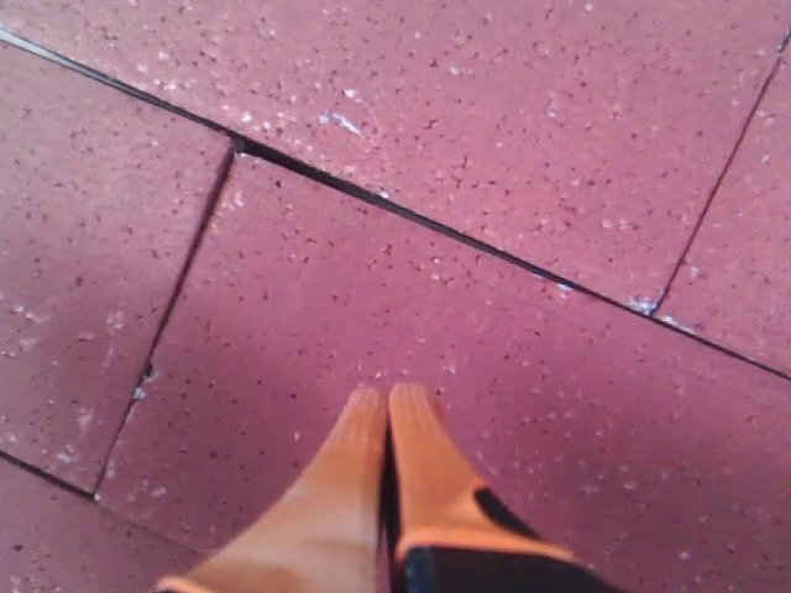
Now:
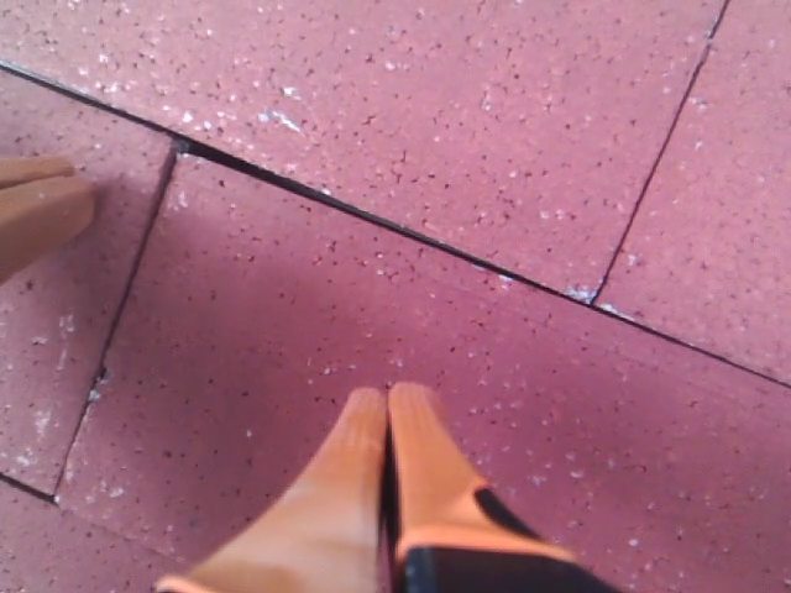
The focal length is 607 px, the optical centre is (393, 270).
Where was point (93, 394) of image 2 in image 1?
[138, 392]
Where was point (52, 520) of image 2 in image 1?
[91, 519]
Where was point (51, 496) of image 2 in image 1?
[91, 494]
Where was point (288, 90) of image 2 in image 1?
[349, 93]
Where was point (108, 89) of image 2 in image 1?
[167, 86]
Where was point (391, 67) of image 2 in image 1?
[455, 72]
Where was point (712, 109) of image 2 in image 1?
[780, 123]
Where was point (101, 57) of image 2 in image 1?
[162, 54]
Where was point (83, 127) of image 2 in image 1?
[140, 124]
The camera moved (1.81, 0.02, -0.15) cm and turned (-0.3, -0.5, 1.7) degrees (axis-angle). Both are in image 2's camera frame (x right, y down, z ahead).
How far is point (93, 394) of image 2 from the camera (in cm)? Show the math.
Match in image 1: (138, 392)
Lens distortion: small
With the camera's turn undone = (138, 392) rotated by (0.3, 0.5, -1.7) degrees = (148, 396)
Parallax in x = 148 - 93 = 55 px
Pixels from centre = 148 - 393 = -245 px
Depth = (focal length * move right - pixels from centre * move ahead) / parallax = (607 * 1.81 - (-245) * (-0.15)) / 55 = (1098.67 - 36.75) / 55 = 1061.92 / 55 = 19.3 cm
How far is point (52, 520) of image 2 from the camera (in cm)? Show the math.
Match in image 1: (91, 519)
Lens distortion: small
With the camera's turn undone = (91, 519) rotated by (0.3, 0.5, -1.7) degrees = (106, 523)
Parallax in x = 106 - 52 = 54 px
Pixels from centre = 106 - 393 = -287 px
Depth = (focal length * move right - pixels from centre * move ahead) / parallax = (607 * 1.81 - (-287) * (-0.15)) / 54 = (1098.67 - 43.05) / 54 = 1055.62 / 54 = 19.5 cm
